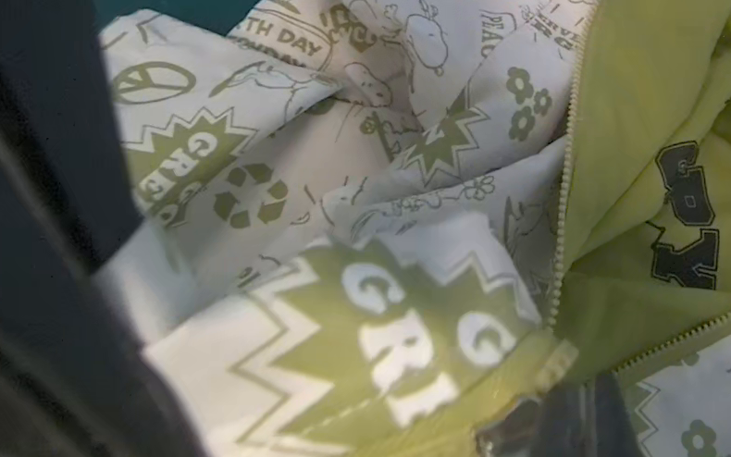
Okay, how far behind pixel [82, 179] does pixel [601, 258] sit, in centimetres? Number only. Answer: 23.7
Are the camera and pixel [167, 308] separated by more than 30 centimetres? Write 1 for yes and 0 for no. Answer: 0
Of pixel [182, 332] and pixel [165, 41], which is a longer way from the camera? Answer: pixel [165, 41]
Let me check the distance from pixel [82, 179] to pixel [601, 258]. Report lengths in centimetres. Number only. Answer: 28.6
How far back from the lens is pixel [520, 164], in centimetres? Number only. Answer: 29.3
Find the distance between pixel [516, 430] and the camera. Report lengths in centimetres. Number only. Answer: 11.0
